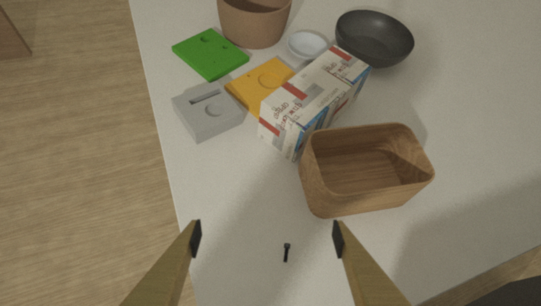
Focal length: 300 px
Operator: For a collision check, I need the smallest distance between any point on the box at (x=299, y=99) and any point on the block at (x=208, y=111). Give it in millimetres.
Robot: 37
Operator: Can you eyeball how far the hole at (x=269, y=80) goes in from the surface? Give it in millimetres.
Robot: 6
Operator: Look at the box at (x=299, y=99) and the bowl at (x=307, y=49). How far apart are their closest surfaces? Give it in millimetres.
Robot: 46
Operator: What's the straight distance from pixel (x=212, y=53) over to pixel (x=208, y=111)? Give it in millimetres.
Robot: 166
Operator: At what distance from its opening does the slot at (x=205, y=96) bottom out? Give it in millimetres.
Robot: 13
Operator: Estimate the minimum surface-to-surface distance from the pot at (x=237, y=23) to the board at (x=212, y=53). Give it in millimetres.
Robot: 8
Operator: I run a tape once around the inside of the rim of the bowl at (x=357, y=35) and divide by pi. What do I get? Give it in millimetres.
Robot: 171
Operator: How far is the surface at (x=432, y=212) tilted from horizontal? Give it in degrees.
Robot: 0
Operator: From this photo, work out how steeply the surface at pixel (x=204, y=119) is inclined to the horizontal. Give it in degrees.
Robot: 0
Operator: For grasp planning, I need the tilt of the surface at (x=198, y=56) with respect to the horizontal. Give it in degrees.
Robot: 0
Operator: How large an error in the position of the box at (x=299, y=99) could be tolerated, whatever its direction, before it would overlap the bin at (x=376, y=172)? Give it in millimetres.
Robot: 7
